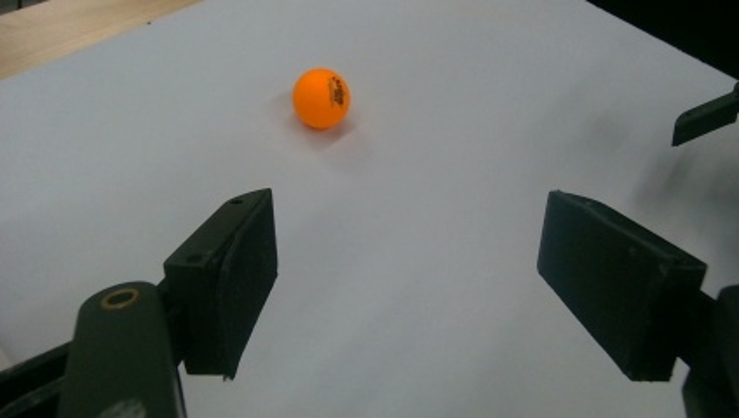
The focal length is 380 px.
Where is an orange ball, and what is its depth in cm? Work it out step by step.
Pixel: (321, 98)
Edge pixels: (321, 68), (321, 129)
Size in the image = 129 − 68 = 61 px
Real size ≈ 4.0 cm
Depth = focal length × real size ÷ size in the image = 380 × 4.0 ÷ 61 = 24.9 cm
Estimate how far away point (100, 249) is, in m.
0.210
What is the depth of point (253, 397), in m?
0.183
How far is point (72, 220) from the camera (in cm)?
21.6
